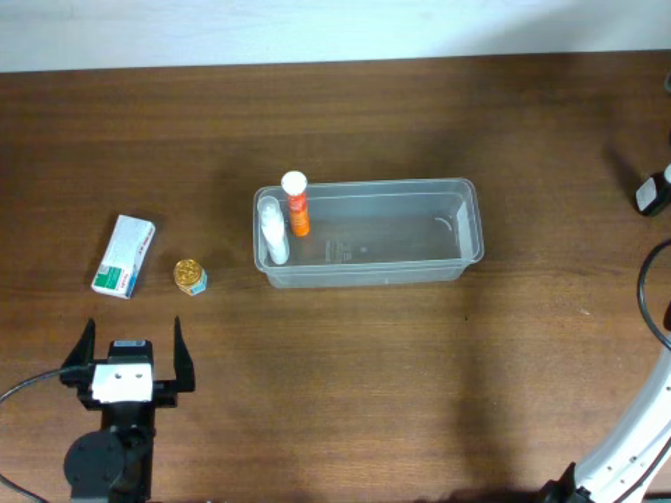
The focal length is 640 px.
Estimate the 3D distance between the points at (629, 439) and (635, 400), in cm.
4.4
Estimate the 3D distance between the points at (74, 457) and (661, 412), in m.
0.569
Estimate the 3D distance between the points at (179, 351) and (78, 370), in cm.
10.9
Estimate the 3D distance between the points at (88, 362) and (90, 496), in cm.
20.4
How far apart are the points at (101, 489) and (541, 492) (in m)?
0.483
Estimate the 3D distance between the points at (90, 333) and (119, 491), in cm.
20.5
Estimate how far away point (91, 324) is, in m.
0.751
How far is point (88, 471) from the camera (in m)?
0.590
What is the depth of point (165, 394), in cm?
70.6
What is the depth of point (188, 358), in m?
0.722
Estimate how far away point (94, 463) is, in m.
0.593
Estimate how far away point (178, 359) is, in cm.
71.9
